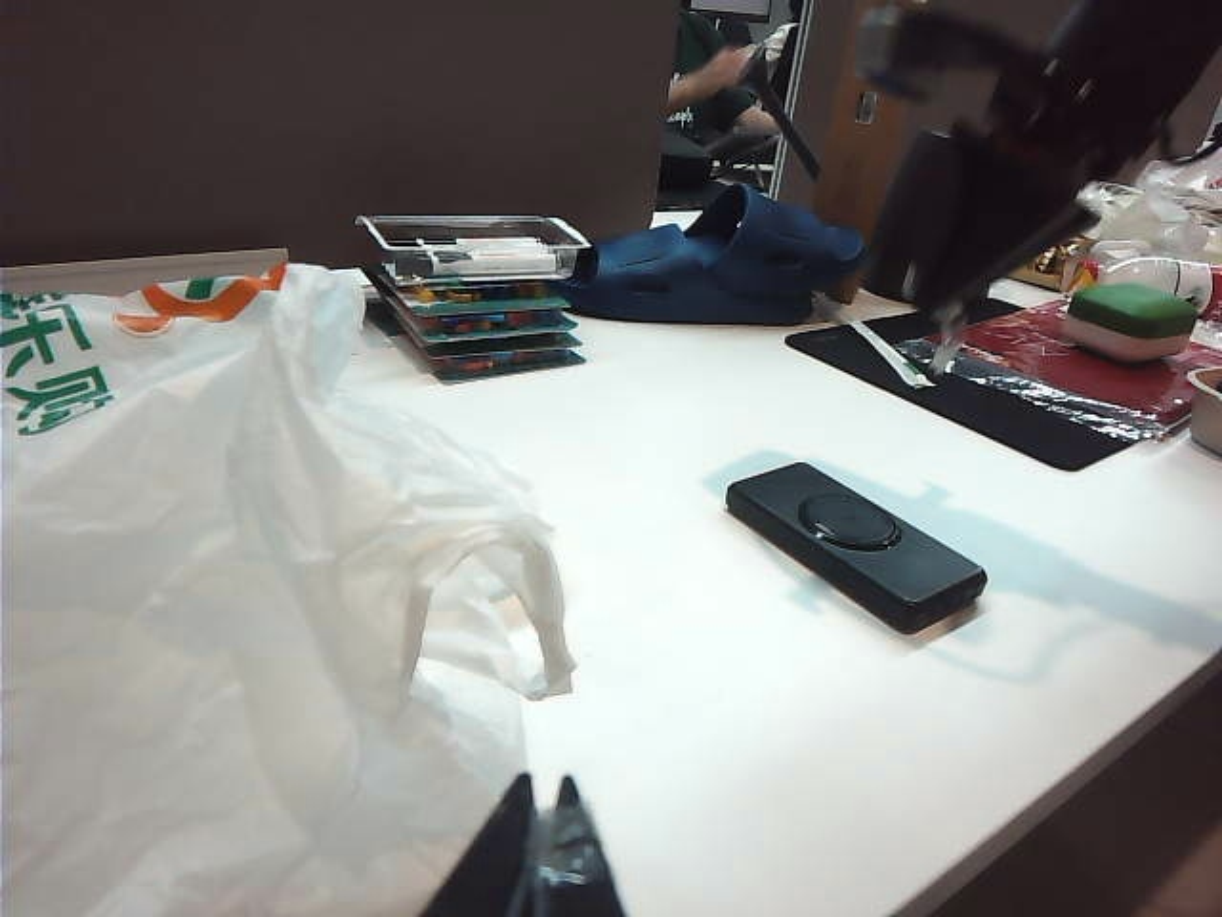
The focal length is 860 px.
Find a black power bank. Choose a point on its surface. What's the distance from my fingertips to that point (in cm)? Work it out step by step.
Where the fingertips would meet: at (542, 808), depth ≈ 9.5 cm
Black power bank: at (898, 572), depth ≈ 45.7 cm
Forward = object depth − fingertip depth = 45.7 − 9.5 = 36.2 cm
Right of the fingertips ≈ 15.2 cm
Down from the fingertips ≈ 2.1 cm
Total distance = √(forward² + right² + down²) = √(36.2² + 15.2² + 2.1²) = 39.3 cm
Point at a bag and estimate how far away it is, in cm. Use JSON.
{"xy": [243, 734], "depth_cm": 25.9}
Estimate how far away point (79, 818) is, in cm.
22.1
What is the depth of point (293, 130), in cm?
71.7
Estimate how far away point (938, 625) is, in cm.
44.9
